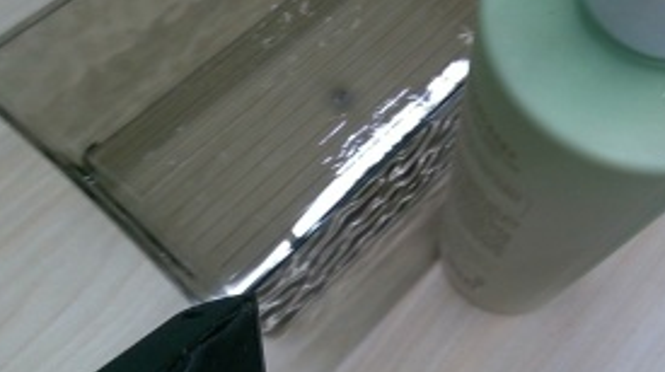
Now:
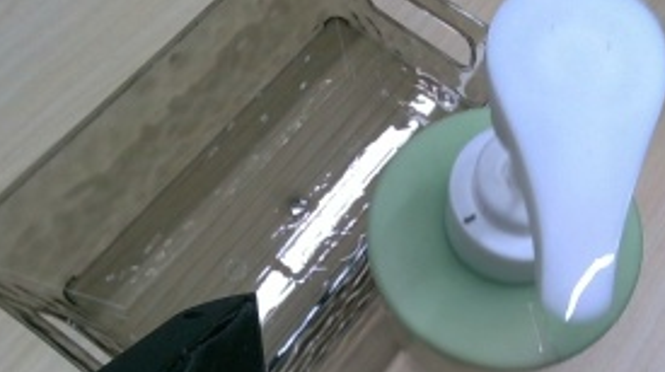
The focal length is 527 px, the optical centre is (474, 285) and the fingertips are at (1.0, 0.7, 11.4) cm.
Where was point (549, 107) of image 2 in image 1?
out of view
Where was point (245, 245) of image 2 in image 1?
[283, 131]
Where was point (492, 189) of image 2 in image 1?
out of view
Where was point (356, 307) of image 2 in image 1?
[399, 204]
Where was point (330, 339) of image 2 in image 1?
[368, 232]
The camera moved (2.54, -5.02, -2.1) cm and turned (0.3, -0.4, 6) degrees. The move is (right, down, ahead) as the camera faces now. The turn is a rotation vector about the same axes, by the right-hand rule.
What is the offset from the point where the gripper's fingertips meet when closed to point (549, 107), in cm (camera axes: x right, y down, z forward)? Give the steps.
Match in image 1: out of view, so can't triangulate
Depth ≈ 7.7 cm
Right of the camera = (x − centre x) × depth ÷ focal length = (549 − 474) × 7.7 ÷ 527 = 1.1 cm
Down from the camera = (y − centre y) × depth ÷ focal length = (107 − 285) × 7.7 ÷ 527 = -2.6 cm
Offset = (right, down, depth) − fingertips = (1.1, -2.6, 7.7) − (1.0, 0.7, 11.4) = (0.1, -3.3, -3.7) cm
Between the fingers? no
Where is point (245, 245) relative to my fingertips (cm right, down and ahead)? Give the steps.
Match in image 1: (283, 131)
Lens distortion: small
Corrected for the turn = (283, 131) rotated by (-0.3, 0.4, -6) degrees = (273, 155)
Disparity in y = 155 − 245 = -90 px
Pixels from centre = 155 − 285 = -130 px
Depth = (focal length × move down − pixels from centre × move ahead) ÷ disparity = (527 × (-5.02) − (-130) × (-2.1)) ÷ (-90) = (-2645.54 − 273) ÷ (-90) = -2918.54 ÷ (-90) = 32.4 cm
Right of the camera = (x − centre x) × depth ÷ focal length = (245 − 474) × 32.4 ÷ 527 = -14.1 cm
Down from the camera = (y − centre y) × depth ÷ focal length = (245 − 285) × 32.4 ÷ 527 = -2.5 cm
Offset = (right, down, depth) − fingertips = (-14.1, -2.5, 32.4) − (1.0, 0.7, 11.4) = (-15.1, -3.2, 21.0) cm
Between the fingers? no
